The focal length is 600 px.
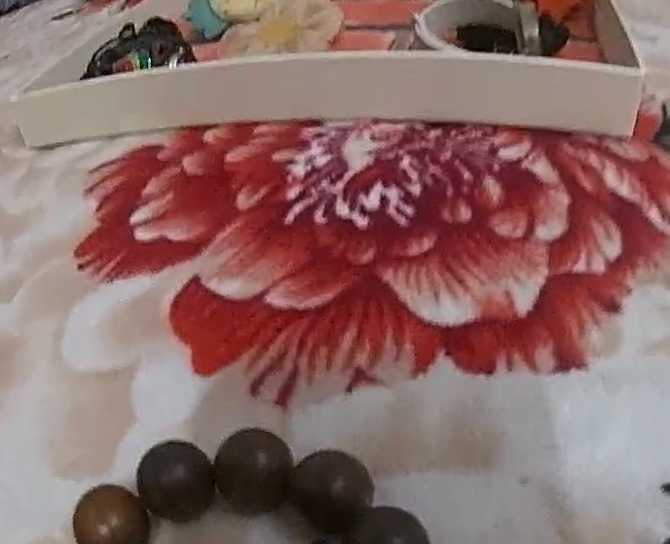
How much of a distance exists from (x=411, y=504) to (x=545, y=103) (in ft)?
0.609

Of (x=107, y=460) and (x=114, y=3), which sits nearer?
(x=107, y=460)

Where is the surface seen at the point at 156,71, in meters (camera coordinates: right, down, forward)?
(-0.091, -0.099, 0.275)

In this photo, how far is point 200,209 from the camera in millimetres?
235

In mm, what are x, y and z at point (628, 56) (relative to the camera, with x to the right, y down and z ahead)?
(132, -111, 253)

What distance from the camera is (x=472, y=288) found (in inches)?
7.10

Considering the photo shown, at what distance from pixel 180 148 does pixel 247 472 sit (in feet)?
0.617

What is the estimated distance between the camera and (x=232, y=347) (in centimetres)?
17.4

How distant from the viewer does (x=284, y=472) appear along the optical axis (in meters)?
0.129

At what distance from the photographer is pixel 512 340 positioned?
0.535ft

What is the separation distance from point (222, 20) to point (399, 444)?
0.354m

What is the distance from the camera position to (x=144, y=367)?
0.576 feet

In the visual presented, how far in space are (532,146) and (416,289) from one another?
103mm

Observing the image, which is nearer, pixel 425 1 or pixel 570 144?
pixel 570 144

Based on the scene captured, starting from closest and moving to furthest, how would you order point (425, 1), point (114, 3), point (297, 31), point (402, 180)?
point (402, 180) → point (297, 31) → point (425, 1) → point (114, 3)

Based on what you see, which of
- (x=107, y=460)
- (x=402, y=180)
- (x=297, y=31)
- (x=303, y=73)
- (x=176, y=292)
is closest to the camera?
(x=107, y=460)

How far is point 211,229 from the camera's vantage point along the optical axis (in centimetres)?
22.5

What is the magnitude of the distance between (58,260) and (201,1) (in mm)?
258

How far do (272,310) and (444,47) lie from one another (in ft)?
0.568

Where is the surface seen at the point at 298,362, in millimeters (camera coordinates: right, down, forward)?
(-10, 25, 166)

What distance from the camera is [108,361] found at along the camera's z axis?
181 millimetres

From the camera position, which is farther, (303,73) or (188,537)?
(303,73)

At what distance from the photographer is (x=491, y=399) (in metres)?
0.148
